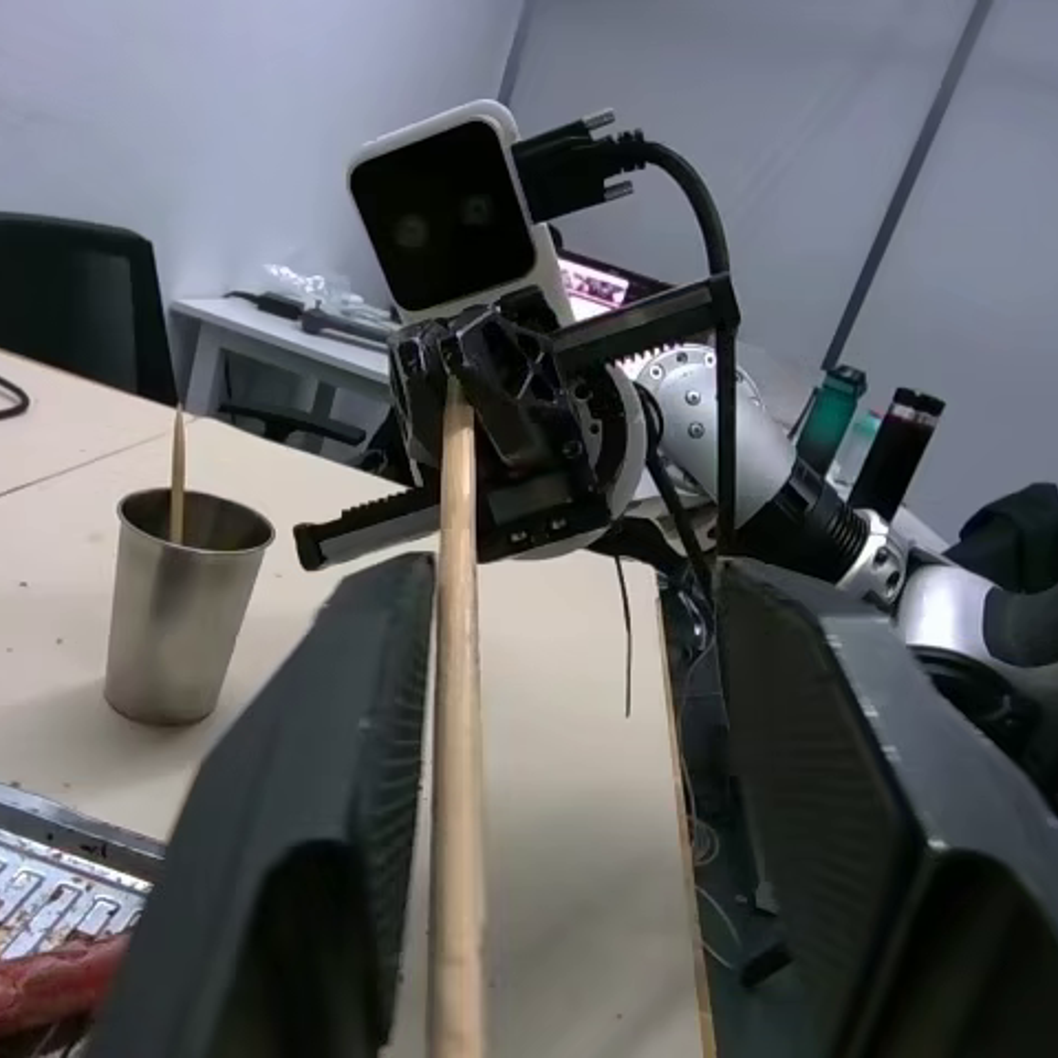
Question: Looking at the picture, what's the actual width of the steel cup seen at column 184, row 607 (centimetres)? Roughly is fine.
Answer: 5

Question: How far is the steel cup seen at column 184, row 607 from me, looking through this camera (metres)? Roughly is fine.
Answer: 0.35

